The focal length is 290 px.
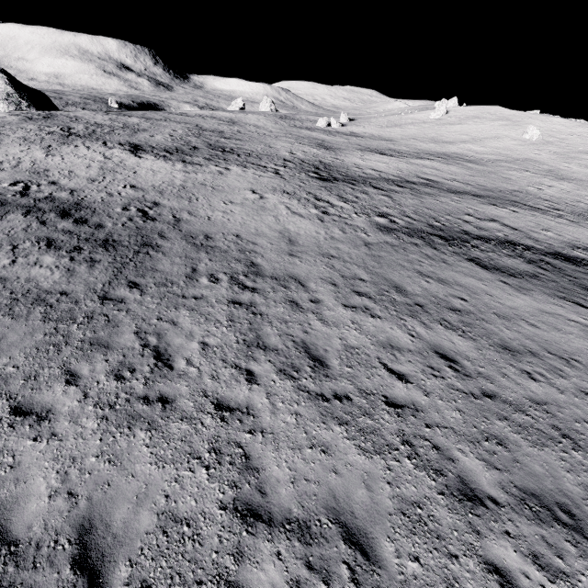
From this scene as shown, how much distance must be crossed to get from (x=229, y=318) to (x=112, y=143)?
3224 centimetres

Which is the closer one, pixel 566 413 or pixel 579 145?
pixel 566 413

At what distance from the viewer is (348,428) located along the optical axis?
21.7 feet

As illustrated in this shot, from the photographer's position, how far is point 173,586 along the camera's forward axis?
13.9 ft

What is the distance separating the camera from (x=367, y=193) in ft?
83.7

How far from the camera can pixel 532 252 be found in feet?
58.1

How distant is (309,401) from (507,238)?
19.5m

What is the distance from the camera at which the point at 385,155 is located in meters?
45.2

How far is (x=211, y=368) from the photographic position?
7.60 meters

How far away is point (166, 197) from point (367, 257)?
516 inches

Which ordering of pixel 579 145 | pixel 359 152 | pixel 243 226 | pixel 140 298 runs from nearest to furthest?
pixel 140 298 < pixel 243 226 < pixel 359 152 < pixel 579 145

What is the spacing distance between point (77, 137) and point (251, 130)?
3265 centimetres

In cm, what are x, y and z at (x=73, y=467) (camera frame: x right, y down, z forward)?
(-403, 316, 536)

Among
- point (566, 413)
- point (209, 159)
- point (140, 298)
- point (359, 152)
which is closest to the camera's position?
point (566, 413)

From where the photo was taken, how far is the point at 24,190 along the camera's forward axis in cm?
1673

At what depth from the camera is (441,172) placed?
38.5m

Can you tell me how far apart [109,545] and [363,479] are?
14.4 ft

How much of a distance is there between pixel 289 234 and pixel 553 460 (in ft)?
42.5

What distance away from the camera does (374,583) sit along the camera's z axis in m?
4.50

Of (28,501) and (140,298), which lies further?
(140,298)

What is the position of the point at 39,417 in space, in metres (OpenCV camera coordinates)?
(-5.24, 2.54, 6.04)

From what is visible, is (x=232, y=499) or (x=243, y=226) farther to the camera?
(x=243, y=226)

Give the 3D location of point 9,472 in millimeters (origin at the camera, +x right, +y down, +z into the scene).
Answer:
(-5006, 3146, 5176)
